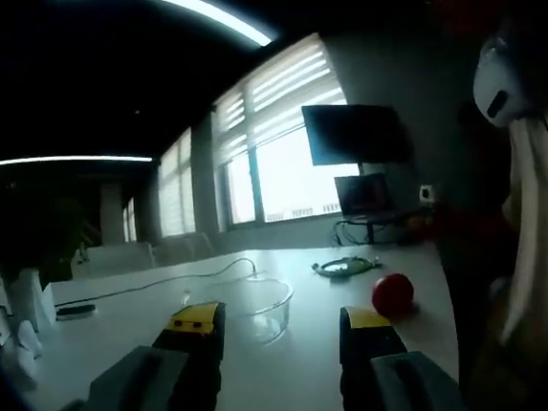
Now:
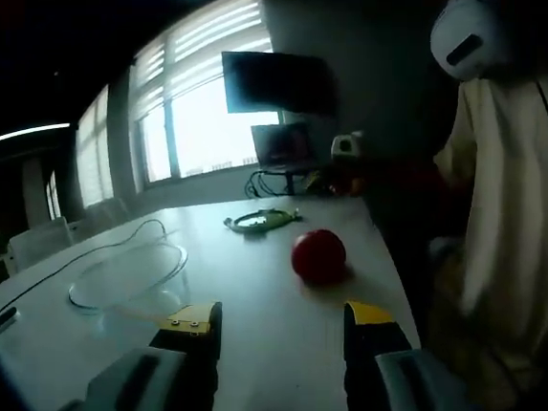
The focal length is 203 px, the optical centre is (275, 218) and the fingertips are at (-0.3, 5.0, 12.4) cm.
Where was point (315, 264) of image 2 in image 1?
[387, 302]
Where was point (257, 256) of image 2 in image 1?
[341, 297]
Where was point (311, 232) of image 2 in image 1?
[387, 276]
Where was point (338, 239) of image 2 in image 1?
[408, 281]
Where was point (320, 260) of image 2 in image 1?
[392, 298]
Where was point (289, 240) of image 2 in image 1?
[369, 284]
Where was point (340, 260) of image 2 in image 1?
[408, 298]
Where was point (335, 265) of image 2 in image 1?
[403, 302]
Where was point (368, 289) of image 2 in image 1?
[431, 325]
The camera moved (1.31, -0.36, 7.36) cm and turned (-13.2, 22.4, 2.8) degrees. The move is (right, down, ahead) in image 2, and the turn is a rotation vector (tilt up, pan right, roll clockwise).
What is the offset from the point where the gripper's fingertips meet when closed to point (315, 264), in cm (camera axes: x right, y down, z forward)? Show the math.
In image 1: (387, 302)
Lens distortion: too large to triangulate
Depth ≈ 22.4 cm
Right of the camera ≈ 4.6 cm
Down from the camera ≈ 5.3 cm
From the fingertips = (right, down, depth) − fingertips = (4.6, 5.3, 22.4) − (-0.3, 5.0, 12.4) = (4.9, 0.3, 10.0) cm
Between the fingers? no
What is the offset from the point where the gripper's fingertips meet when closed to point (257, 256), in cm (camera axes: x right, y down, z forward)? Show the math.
In image 1: (341, 297)
Lens distortion: too large to triangulate
Depth ≈ 33.4 cm
Right of the camera ≈ -2.9 cm
Down from the camera ≈ 6.4 cm
From the fingertips = (right, down, depth) − fingertips = (-2.9, 6.4, 33.4) − (-0.3, 5.0, 12.4) = (-2.6, 1.4, 21.0) cm
Between the fingers? no
